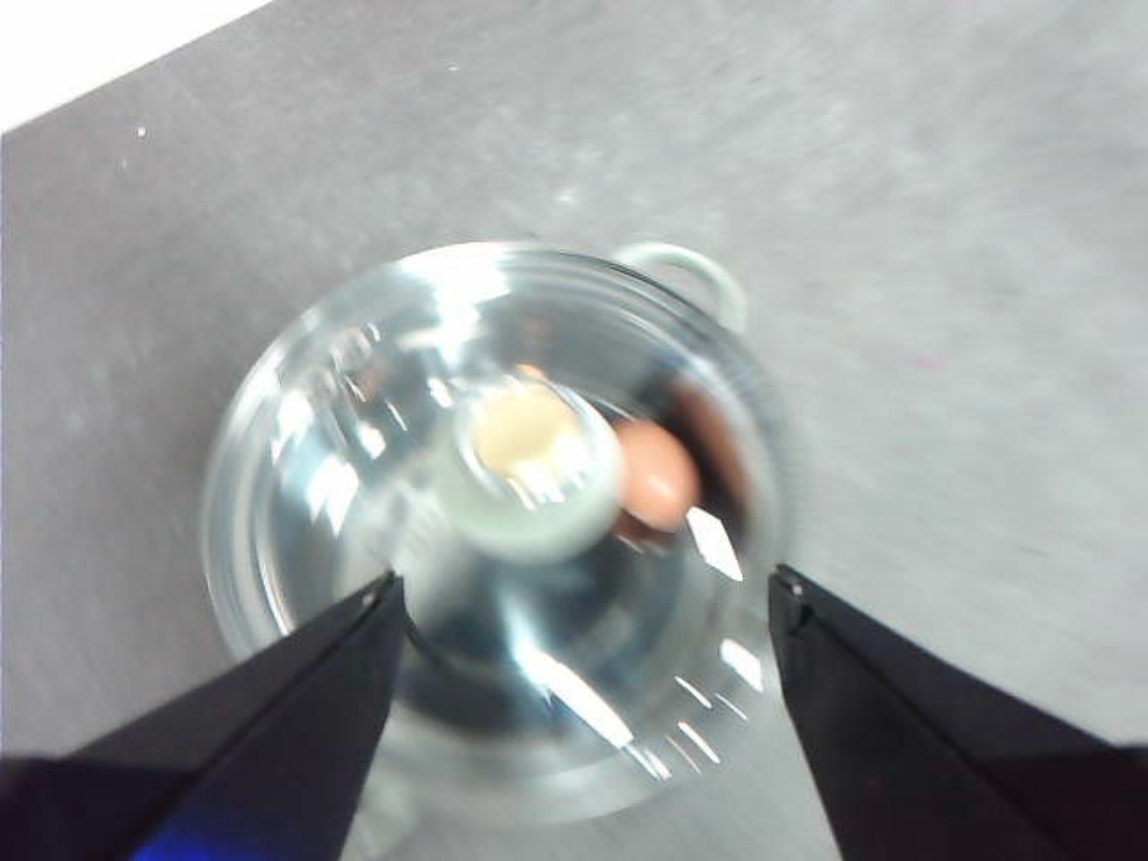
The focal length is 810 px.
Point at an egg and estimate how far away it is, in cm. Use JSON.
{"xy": [659, 474], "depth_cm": 40.5}
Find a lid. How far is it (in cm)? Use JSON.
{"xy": [512, 426], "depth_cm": 28.3}
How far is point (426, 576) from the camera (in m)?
0.424
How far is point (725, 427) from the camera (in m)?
0.375
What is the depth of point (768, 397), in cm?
36.5
